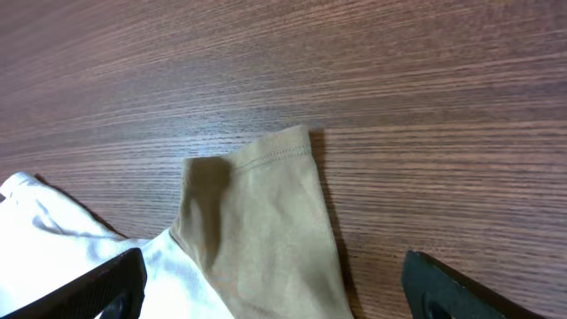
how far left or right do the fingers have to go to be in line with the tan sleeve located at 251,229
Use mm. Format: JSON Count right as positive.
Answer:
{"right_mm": -15}
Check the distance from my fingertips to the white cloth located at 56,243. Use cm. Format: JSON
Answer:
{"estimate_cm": 18.8}
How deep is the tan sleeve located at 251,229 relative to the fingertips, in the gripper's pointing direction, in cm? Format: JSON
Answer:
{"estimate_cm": 4.7}
